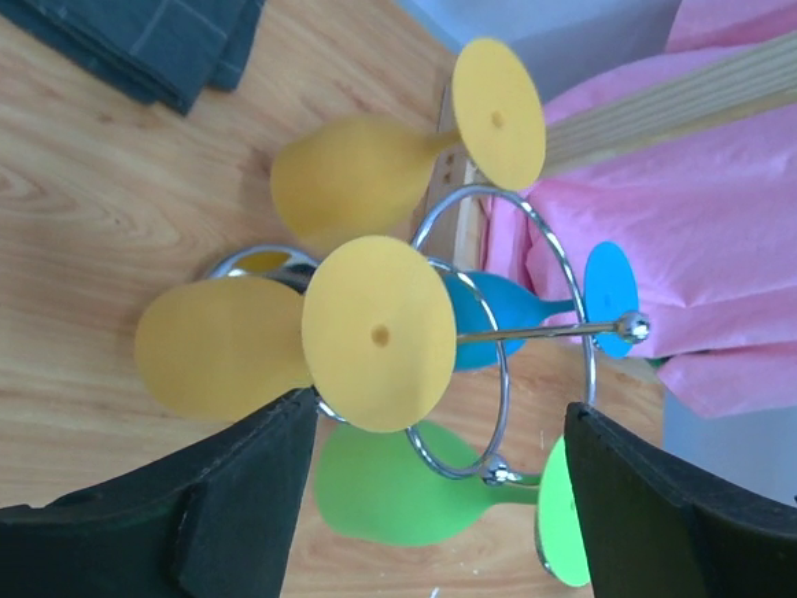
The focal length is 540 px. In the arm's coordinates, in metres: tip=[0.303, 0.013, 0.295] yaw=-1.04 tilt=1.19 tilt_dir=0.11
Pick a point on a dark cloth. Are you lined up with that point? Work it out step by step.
Dark cloth: pixel (152, 48)
Where the gripper would land if it went straight down: (204, 399)
Error right in the picture ≈ -0.016 m
Error up in the picture ≈ 0.231 m
Picture right, in the arm's axes = (cos(yaw), sin(yaw)) = (cos(-1.04), sin(-1.04)) = (0.506, -0.862)
Picture up, in the arm's axes = (-sin(yaw), cos(yaw)) = (0.862, 0.506)
Move = error right × picture right + error up × picture up = -0.016 × (0.506, -0.862) + 0.231 × (0.862, 0.506) = (0.191, 0.131) m
New position = tip + move = (0.303, 0.013) + (0.191, 0.131) = (0.494, 0.144) m
Distance to move = √(0.191² + 0.131²) = 0.232 m
Lined up (within 0.02 m)? 0.232 ≥ 0.02, so no
